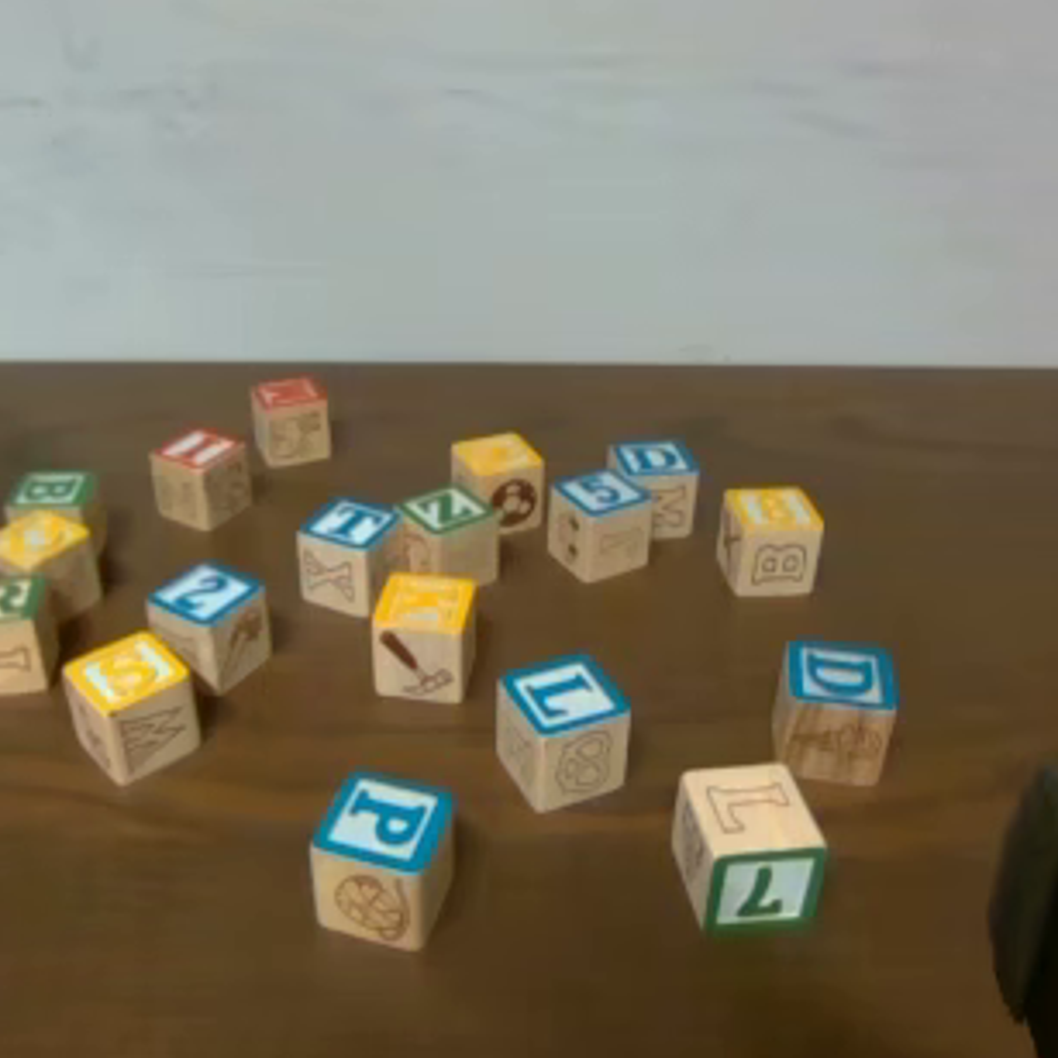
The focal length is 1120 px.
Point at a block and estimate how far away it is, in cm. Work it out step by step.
Location: (380, 852)
Edge pixels: (362, 938), (401, 781)
Size in the image = sqrt((401 - 362)**2 + (938 - 781)**2) = 162 px
Actual size ~ 4.2 cm
Distance = focal length * actual size / size in the image = 1120 * 4.2 / 162 = 29.0 cm
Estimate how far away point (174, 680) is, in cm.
34.1
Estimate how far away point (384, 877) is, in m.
0.28
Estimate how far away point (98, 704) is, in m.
0.33
